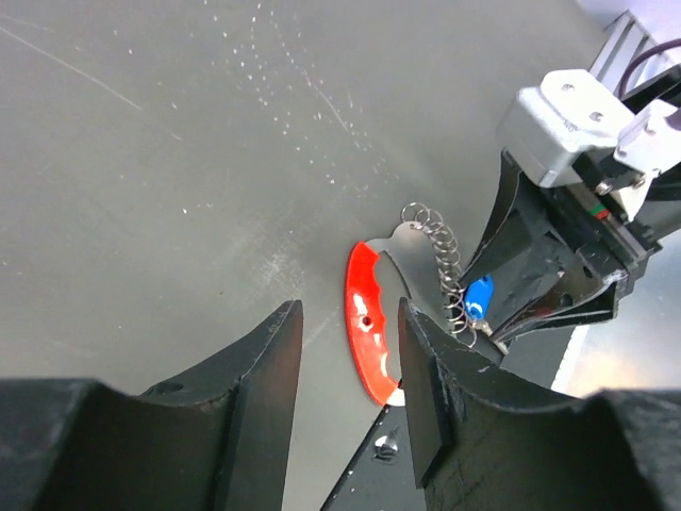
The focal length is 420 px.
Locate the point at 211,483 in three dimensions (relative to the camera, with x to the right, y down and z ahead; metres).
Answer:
(-0.021, 0.035, 0.063)

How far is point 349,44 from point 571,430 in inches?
15.27

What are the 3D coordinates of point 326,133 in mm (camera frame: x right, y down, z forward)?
(-16, -98, 334)

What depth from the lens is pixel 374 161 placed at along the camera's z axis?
0.344m

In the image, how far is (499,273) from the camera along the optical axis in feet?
1.191

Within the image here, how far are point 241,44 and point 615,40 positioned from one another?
50.9cm

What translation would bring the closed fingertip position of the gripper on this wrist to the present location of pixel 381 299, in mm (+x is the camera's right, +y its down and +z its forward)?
(26, 14, 165)

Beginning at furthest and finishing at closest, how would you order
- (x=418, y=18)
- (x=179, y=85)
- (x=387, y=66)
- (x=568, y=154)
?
(x=418, y=18), (x=387, y=66), (x=179, y=85), (x=568, y=154)

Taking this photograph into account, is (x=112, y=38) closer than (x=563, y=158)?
No

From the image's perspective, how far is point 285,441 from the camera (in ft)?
0.376

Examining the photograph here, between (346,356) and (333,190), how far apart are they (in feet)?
0.412

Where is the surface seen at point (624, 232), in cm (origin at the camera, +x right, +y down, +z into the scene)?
(13.9, -1.2, 20.6)

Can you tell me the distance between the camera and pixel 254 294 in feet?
0.914

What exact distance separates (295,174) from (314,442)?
189mm

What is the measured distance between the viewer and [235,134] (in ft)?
0.994

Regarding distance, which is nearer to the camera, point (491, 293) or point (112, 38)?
point (112, 38)

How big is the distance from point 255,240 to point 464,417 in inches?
9.56

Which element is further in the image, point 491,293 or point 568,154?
point 491,293

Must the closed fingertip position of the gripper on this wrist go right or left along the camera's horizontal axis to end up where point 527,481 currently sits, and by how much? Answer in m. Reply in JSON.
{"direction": "right", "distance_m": 0.020}

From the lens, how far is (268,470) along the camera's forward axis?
3.62 inches

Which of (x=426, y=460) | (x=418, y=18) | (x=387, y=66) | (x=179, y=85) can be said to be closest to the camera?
(x=426, y=460)

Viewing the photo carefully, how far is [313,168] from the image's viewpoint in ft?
1.051

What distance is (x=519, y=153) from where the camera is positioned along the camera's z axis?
187 mm

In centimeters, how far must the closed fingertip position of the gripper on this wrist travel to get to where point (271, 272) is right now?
14.7

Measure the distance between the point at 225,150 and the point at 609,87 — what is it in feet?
1.578

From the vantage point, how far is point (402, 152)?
0.359 metres

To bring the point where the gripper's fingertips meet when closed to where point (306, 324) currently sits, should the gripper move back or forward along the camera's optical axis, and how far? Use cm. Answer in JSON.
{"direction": "forward", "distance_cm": 13.8}
